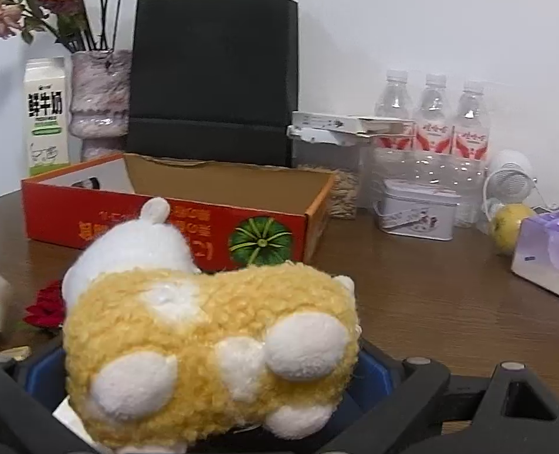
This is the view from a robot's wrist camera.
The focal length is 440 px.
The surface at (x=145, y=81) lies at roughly 62.8 cm from the camera.
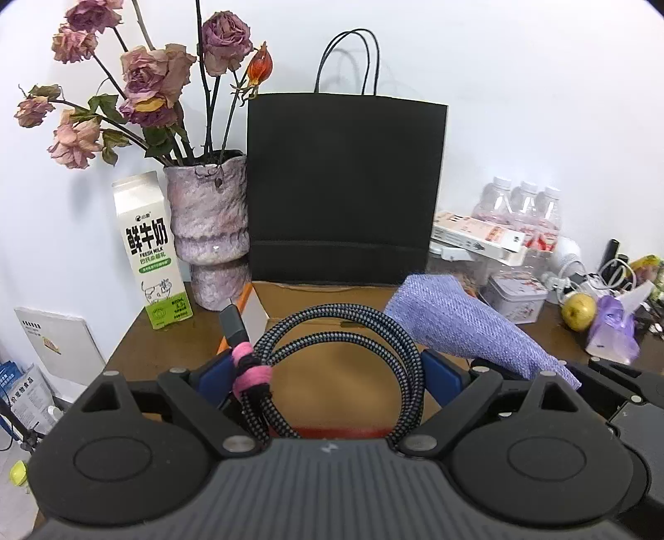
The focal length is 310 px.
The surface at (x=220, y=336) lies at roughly 43.8 cm from the camera.
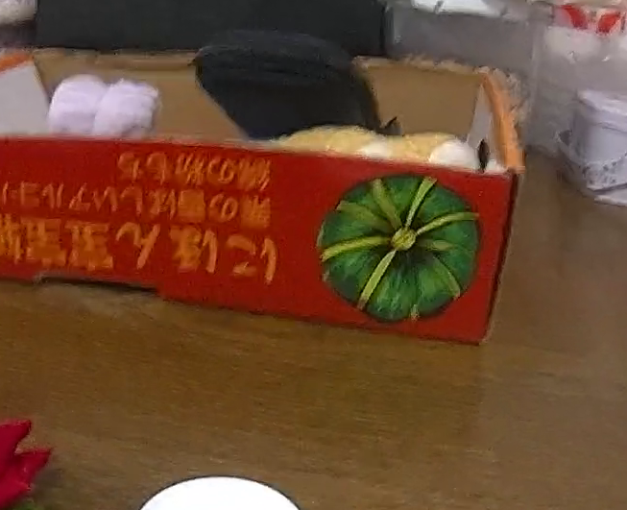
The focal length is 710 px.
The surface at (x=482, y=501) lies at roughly 19.7 cm from the camera.
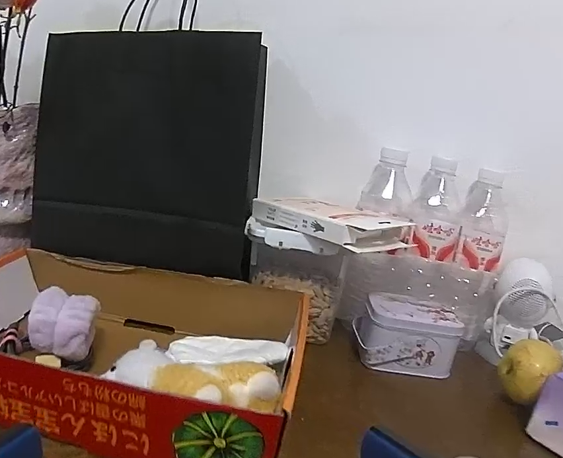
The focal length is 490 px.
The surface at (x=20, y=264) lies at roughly 50.2 cm from the camera.
